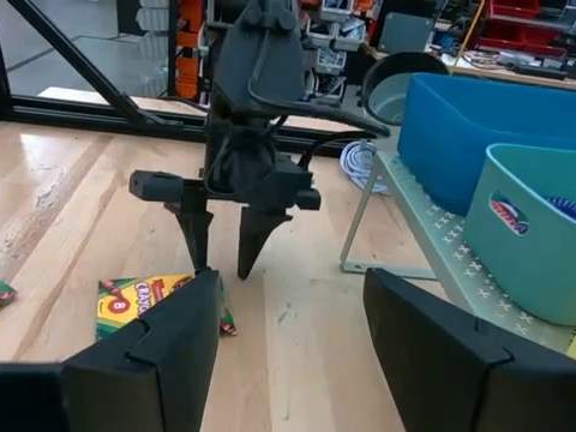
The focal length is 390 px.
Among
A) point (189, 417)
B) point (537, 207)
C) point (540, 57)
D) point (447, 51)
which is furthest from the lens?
point (540, 57)

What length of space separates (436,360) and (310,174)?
0.816 ft

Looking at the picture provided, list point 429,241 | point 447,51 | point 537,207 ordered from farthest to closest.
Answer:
point 447,51 → point 429,241 → point 537,207

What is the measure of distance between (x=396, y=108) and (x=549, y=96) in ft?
0.780

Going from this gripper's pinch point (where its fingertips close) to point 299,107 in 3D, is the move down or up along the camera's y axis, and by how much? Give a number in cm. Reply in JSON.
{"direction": "up", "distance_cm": 9.3}

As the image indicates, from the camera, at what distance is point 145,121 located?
0.614 metres

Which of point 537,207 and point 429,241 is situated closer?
point 537,207

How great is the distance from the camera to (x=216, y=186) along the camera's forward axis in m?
0.331

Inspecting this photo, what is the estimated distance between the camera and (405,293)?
89mm

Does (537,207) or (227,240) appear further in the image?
(227,240)

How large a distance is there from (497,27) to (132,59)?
3492 mm

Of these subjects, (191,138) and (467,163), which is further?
(191,138)

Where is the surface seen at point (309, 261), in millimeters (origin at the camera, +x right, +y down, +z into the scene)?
(22, 50, 435)

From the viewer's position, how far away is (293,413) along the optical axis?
0.285m

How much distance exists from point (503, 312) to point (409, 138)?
174 millimetres

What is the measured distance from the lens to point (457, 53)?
2289 mm

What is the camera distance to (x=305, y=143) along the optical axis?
67.1 cm

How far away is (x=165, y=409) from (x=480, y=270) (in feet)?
0.735

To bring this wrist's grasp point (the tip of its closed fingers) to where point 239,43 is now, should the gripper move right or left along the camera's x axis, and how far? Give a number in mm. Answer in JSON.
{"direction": "left", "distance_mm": 33}

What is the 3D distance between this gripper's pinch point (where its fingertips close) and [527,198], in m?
0.152

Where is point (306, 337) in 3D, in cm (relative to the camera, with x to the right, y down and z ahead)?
(1.6, 10.8, 34.6)

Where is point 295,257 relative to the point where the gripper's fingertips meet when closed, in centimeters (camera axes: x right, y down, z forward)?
(0.7, 2.7, 32.7)

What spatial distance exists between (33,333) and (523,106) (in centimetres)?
46.6

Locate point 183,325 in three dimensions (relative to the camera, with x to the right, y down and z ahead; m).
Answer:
(-0.019, 0.020, 0.069)

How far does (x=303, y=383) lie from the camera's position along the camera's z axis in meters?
0.307

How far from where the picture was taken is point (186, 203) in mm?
317

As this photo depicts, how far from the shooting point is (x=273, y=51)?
0.262 meters
